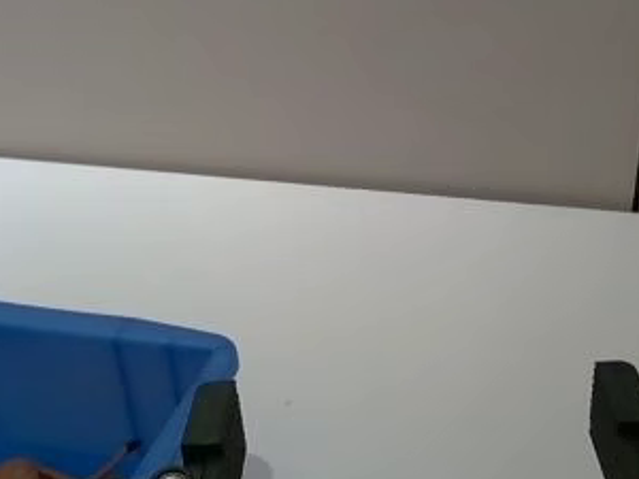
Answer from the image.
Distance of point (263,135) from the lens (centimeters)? 60.1
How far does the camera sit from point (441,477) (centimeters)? 37.4
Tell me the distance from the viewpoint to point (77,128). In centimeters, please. 63.7
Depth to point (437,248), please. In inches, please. 20.7
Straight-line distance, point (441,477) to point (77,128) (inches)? 15.7
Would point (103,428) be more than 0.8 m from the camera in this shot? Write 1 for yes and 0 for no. 0
